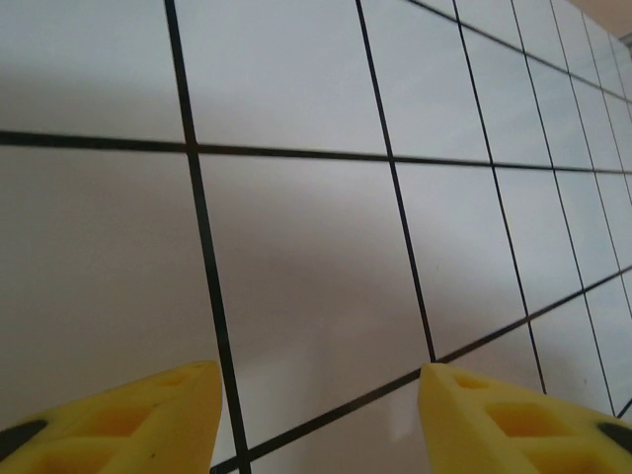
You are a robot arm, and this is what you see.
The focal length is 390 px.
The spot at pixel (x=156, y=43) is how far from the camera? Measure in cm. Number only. 12.8
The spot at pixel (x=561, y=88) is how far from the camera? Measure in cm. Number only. 36.4
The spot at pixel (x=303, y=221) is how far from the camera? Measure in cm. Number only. 15.1
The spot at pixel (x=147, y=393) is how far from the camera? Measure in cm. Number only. 7.4
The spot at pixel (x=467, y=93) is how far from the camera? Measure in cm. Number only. 25.0
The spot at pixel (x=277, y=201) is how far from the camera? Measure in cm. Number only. 14.6
